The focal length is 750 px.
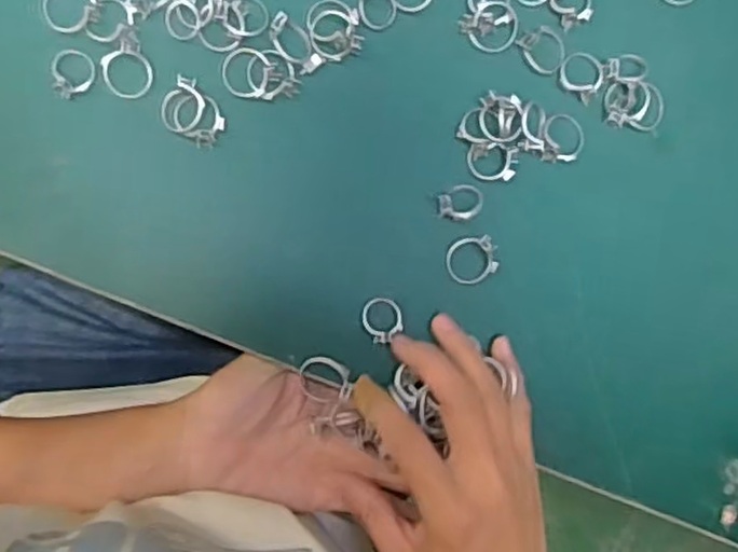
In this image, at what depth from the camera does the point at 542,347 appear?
37.0 cm

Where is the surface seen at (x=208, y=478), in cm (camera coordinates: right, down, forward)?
(-7.5, 9.5, 35.3)

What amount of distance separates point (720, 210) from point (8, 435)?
1.149ft

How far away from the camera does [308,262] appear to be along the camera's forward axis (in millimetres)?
351

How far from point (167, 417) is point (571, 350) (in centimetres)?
19.8

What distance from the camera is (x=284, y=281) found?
1.150ft

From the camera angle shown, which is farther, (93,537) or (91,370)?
(91,370)

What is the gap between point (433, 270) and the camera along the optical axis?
1.172 ft

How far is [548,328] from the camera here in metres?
0.370

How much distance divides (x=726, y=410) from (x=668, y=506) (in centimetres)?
5.7

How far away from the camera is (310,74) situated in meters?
0.342

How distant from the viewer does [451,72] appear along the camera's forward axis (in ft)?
1.161

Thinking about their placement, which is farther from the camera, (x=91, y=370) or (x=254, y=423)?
(x=91, y=370)

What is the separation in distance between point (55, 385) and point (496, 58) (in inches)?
11.60

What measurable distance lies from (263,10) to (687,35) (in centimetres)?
20.6

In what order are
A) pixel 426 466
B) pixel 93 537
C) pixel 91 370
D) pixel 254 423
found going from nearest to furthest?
pixel 93 537 → pixel 426 466 → pixel 254 423 → pixel 91 370

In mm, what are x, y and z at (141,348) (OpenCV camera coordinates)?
(-127, 41, 420)

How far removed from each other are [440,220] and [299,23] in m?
0.110

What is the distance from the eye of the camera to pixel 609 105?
0.364 meters

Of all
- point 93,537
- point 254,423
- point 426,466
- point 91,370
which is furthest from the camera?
point 91,370

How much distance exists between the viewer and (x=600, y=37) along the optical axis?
1.190 feet

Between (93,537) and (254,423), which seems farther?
(254,423)

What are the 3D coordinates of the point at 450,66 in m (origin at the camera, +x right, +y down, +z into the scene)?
(0.038, -0.098, 0.354)
